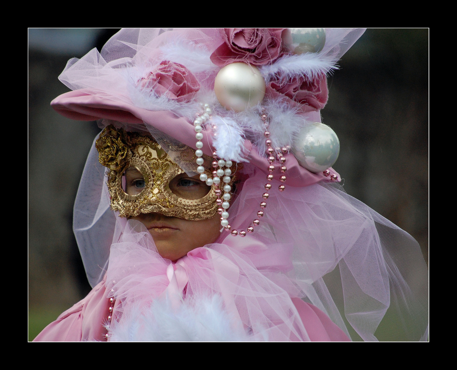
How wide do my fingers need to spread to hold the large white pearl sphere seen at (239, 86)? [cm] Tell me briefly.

Best guess: 6.6 centimetres.

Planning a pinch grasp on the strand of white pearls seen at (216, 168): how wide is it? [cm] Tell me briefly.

4.6 centimetres, roughly.

